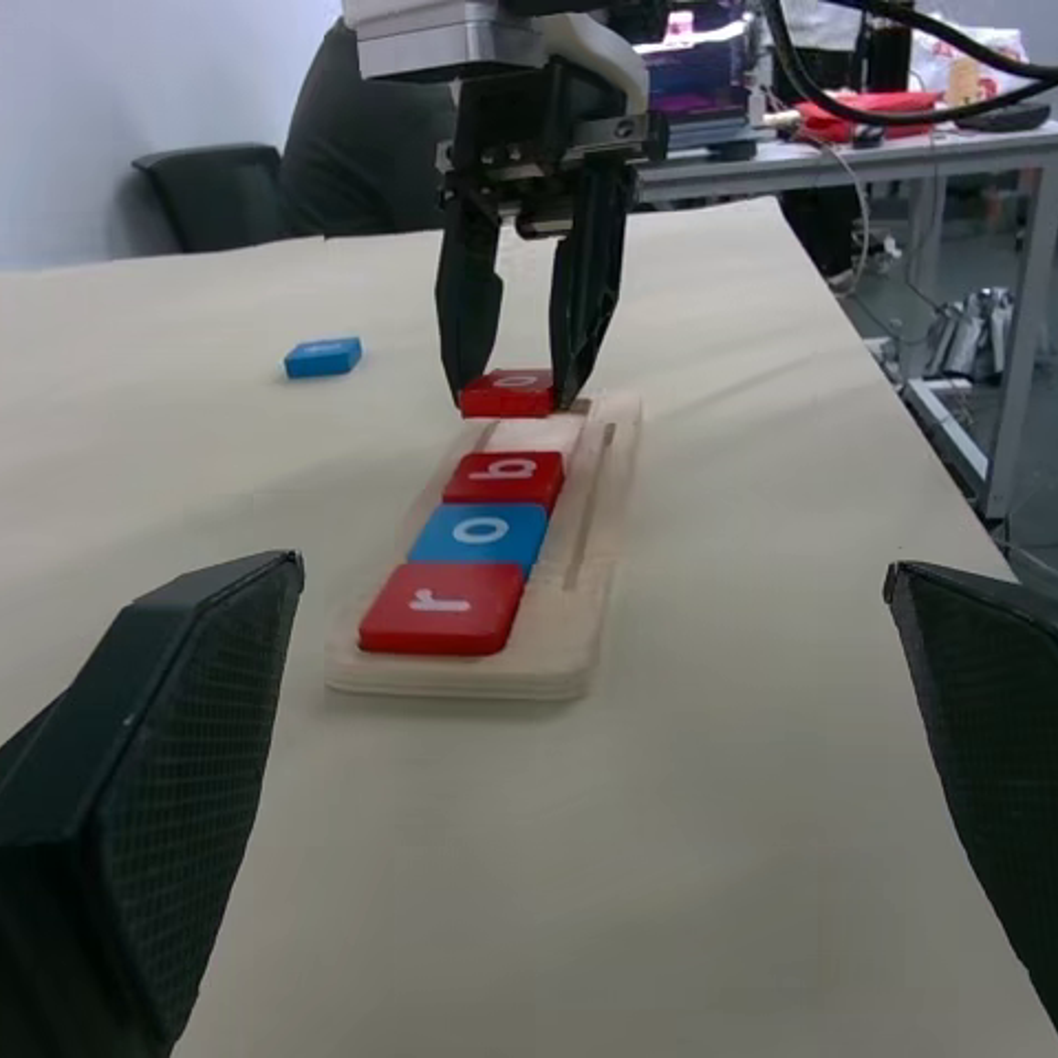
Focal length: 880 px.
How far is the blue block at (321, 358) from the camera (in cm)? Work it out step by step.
Real span ≈ 3.9 cm
Edge pixels: (282, 363), (361, 354)
Span in pixels = √((361 − 282)² + (363 − 354)²) = 80 px
Depth = focal length × real span / span in pixels = 880 × 3.9 / 80 = 42.9 cm
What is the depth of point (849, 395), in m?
0.341
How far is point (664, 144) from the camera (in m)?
0.259
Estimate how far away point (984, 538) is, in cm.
23.3
